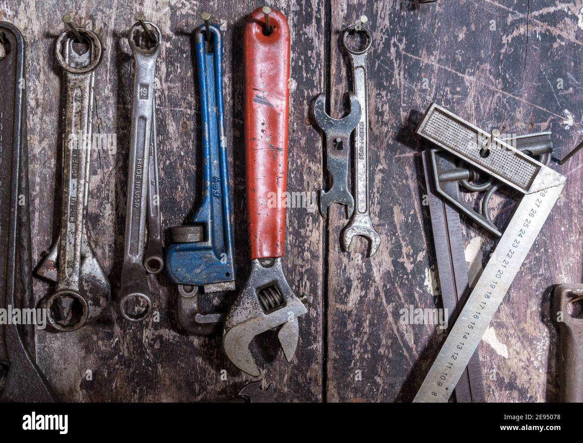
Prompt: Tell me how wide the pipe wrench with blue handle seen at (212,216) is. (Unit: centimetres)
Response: 5.2 centimetres

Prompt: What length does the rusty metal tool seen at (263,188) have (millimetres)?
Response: 311 millimetres

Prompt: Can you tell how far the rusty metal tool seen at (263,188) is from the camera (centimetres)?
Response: 48.7 centimetres

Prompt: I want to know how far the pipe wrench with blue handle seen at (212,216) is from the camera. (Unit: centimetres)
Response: 48.9 centimetres

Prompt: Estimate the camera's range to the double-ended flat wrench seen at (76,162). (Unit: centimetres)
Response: 48.7 centimetres

